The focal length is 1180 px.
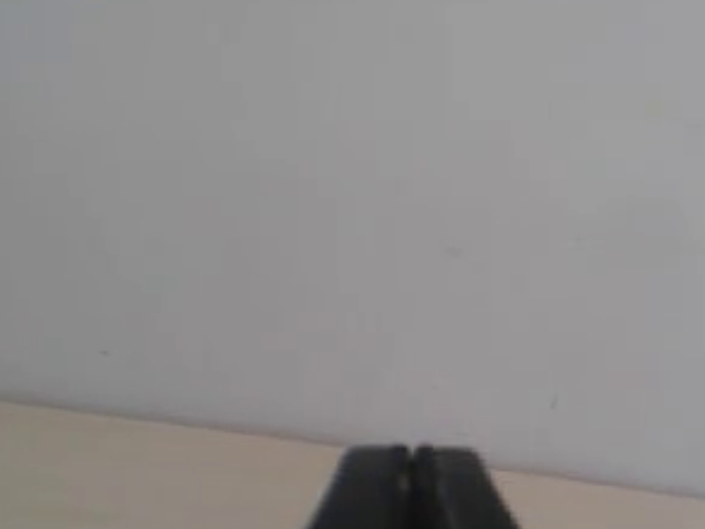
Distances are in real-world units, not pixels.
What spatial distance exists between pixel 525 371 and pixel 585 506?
0.272 feet

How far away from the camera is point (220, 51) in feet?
1.922

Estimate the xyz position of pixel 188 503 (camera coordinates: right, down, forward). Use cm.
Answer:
(-8.0, 11.7, 59.2)

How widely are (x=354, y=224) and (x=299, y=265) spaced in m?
0.038

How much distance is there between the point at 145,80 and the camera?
593 millimetres

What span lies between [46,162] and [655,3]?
12.45 inches

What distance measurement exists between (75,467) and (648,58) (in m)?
0.353

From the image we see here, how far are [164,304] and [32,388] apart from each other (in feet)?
0.290

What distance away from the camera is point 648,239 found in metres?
0.630

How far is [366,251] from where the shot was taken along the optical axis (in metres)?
0.632

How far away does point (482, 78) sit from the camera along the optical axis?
1.943 feet

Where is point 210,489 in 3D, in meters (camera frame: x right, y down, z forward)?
(-0.072, 0.114, 0.610)

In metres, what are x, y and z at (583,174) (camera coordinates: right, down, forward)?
(0.121, -0.047, 0.615)

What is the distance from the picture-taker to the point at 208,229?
626 millimetres

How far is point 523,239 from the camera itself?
63.0cm

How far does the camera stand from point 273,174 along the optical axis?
61.4cm

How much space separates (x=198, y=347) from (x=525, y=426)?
0.191 meters

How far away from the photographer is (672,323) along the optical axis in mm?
651
